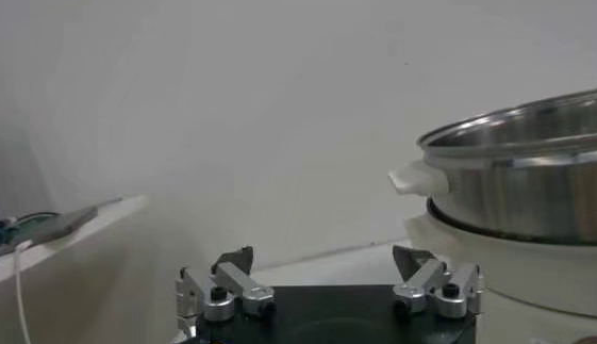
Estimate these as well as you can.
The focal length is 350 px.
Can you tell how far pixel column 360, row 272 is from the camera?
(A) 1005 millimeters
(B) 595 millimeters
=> B
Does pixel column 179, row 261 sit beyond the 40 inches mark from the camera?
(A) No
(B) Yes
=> A
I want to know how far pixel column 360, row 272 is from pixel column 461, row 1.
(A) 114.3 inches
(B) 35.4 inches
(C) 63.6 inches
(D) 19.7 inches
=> D
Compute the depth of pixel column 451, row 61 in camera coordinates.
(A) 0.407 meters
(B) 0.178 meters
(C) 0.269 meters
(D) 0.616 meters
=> D
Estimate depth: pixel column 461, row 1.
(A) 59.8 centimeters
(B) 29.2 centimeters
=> A
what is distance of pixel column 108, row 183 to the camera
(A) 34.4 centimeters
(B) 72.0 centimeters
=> B
